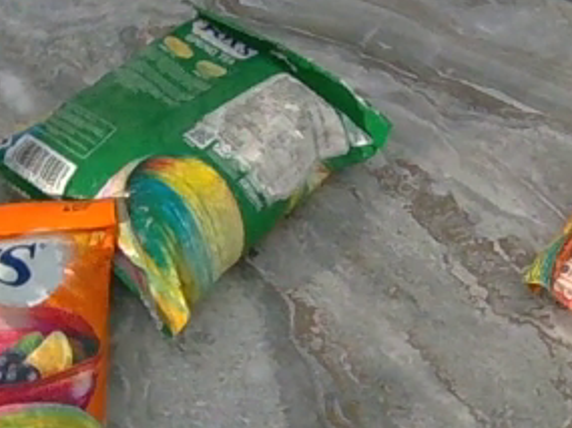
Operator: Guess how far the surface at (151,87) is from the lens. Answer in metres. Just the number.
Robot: 0.388
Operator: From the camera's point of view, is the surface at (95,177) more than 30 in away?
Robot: No
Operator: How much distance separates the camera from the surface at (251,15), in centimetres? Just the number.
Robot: 47.3
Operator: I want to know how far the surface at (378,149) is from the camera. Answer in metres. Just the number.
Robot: 0.391
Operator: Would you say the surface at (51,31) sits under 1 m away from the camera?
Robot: Yes
